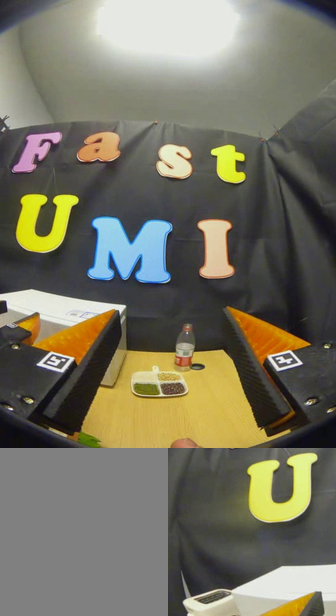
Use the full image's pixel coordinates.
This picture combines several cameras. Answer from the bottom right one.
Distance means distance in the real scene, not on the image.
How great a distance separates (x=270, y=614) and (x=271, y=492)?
700mm

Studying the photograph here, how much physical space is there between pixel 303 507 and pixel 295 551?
20.4 centimetres

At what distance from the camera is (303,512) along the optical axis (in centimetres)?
68.4

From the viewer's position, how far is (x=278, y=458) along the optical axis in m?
0.781

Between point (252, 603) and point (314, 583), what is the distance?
15.7 centimetres

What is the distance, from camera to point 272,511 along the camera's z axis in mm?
747

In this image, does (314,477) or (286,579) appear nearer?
(286,579)

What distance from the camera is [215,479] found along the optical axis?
0.965 meters

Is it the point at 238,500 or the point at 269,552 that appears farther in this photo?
the point at 238,500

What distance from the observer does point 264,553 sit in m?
0.759

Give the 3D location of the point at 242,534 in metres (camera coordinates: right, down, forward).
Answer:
(-0.047, 0.012, 0.818)

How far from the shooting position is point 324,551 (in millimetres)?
636

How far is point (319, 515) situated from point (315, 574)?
0.993 ft

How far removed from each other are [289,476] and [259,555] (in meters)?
0.404

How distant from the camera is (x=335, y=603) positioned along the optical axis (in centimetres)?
26.3

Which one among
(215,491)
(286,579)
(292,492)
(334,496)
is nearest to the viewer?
(286,579)

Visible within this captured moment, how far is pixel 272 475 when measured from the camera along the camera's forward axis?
776 mm

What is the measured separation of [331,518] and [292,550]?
218 mm

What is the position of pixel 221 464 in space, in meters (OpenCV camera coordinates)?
(-0.218, -0.404, 0.967)

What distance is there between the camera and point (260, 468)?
810 millimetres

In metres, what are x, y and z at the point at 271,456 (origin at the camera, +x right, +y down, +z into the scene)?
(0.065, -0.411, 0.803)

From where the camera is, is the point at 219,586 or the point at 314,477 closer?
the point at 314,477

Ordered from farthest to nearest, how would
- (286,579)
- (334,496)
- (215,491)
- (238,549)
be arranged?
(215,491) > (238,549) > (334,496) > (286,579)
